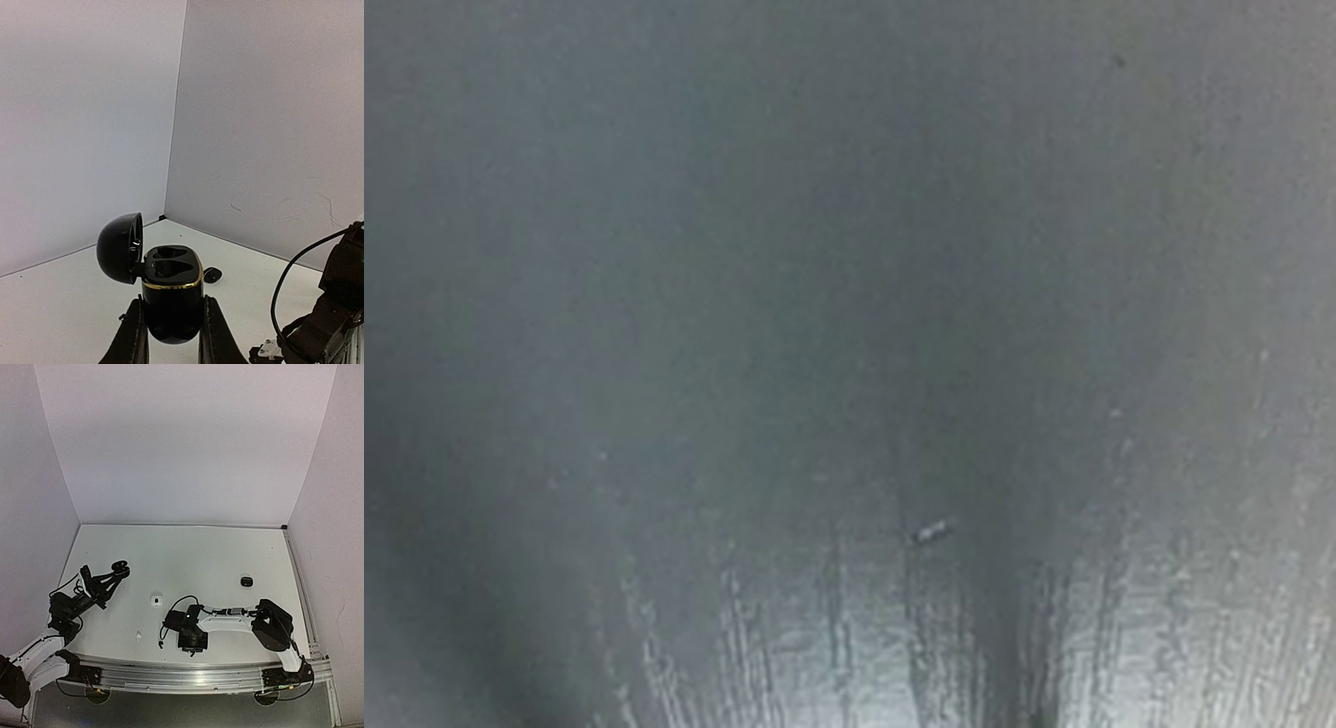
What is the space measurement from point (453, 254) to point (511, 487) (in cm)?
1.6

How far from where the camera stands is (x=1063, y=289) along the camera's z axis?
0.204 ft

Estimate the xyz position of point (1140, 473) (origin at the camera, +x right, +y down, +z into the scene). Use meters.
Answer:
(0.017, 0.007, 0.069)

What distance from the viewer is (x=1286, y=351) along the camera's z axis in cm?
6.5

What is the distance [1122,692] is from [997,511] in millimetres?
20

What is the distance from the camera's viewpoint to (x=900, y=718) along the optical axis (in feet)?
0.266

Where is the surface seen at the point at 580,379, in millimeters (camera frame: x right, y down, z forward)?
(-15, 1, 65)

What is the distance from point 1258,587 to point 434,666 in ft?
0.184

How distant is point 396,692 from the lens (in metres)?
0.079

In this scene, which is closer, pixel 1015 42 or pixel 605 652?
pixel 1015 42

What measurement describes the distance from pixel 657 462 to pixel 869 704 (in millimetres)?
25

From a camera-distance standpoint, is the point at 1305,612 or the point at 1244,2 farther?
the point at 1305,612

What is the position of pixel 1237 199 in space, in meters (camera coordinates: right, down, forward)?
(0.020, -0.008, 0.060)

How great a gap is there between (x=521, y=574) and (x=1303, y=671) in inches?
2.16

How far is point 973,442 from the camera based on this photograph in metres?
0.068

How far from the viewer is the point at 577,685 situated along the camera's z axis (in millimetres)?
78

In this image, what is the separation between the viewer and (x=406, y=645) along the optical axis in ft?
0.250

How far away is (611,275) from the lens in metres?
0.061

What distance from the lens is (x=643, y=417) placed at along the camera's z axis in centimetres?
6.6

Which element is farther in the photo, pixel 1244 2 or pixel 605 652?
pixel 605 652

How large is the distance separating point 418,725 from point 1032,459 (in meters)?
0.049
